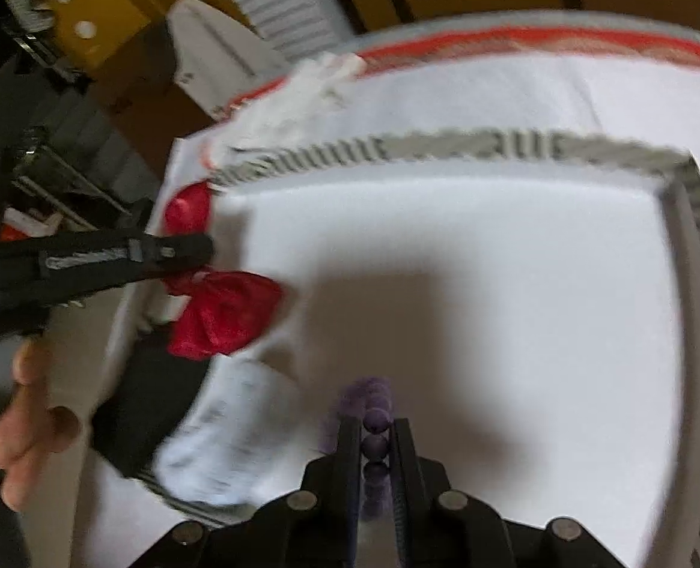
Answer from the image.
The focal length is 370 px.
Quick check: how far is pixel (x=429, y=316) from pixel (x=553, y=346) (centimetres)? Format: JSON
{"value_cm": 6.2}
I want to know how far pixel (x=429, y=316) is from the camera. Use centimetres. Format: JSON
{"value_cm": 17.8}
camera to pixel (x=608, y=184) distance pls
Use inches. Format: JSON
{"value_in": 6.5}
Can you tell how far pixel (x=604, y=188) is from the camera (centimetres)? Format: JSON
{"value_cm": 16.7}
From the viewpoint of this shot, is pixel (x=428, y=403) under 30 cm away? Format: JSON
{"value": true}
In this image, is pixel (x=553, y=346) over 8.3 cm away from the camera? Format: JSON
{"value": true}
